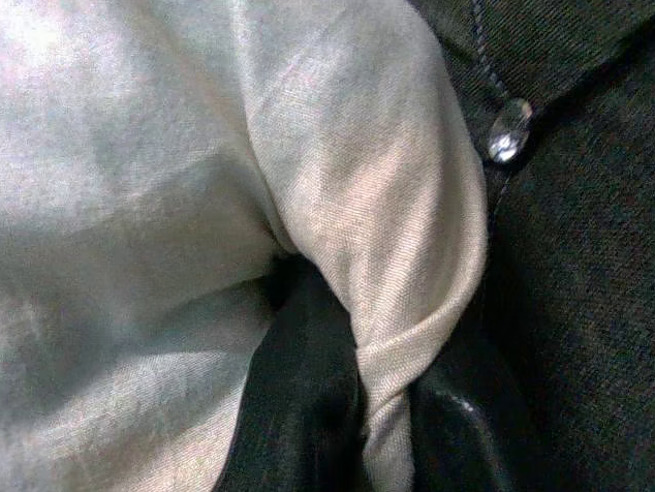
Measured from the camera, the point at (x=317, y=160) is 2.4 inches away.
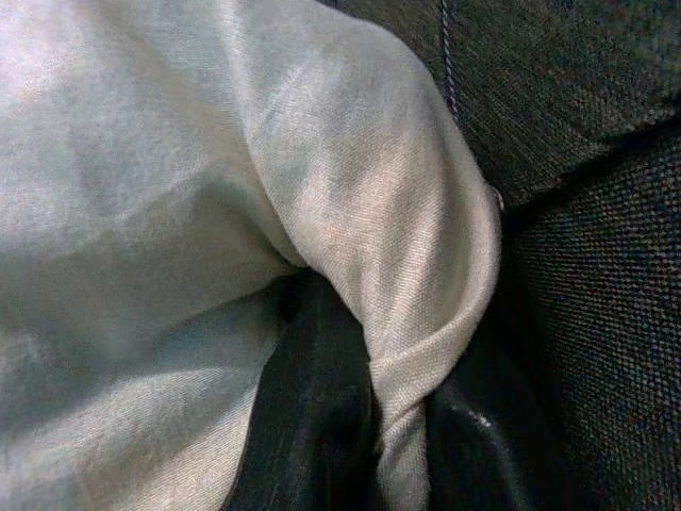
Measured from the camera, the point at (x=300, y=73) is 2.5 inches away.
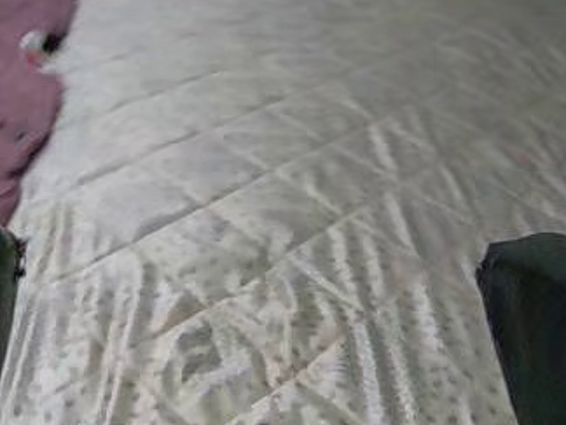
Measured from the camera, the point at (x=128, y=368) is 20.4 inches away.
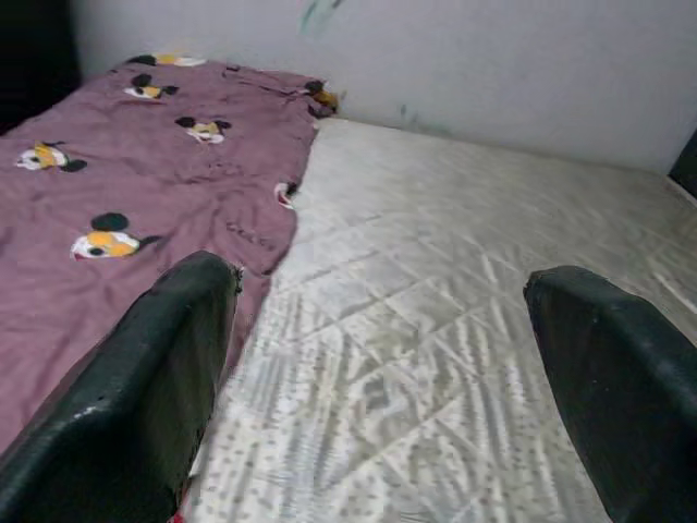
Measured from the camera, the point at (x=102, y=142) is 36.1 inches away.
